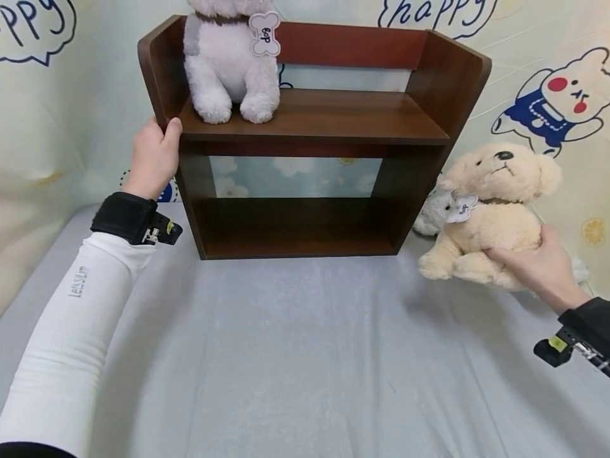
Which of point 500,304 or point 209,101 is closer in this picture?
point 209,101

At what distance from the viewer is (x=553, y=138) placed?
2.020 feet

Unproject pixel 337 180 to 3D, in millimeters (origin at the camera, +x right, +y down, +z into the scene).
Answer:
(79, -129, 725)

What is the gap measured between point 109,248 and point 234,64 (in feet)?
0.909

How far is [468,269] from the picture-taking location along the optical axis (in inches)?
15.87

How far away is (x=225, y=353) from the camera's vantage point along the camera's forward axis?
1.483 ft

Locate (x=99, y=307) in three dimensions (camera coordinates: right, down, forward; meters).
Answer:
(-0.194, 0.082, 0.279)

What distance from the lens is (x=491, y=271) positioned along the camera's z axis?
0.395 m

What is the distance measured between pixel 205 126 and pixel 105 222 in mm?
193

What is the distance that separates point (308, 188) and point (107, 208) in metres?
0.485

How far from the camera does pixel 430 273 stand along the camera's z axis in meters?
0.435

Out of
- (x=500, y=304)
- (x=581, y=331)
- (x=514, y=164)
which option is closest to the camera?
(x=581, y=331)

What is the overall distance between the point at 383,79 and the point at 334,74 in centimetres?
9.2

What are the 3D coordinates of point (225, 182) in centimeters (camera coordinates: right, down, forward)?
(-18.7, -12.1, 69.9)

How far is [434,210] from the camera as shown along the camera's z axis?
66.2 cm

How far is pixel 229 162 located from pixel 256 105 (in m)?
0.285

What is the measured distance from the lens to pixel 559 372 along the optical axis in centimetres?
48.1

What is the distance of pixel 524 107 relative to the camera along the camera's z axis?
620 mm

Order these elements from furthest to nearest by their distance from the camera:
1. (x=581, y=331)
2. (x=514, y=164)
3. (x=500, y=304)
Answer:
(x=500, y=304), (x=514, y=164), (x=581, y=331)

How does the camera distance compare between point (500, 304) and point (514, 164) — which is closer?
point (514, 164)

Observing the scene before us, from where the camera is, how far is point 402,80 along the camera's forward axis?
0.548 metres

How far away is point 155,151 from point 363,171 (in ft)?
1.575
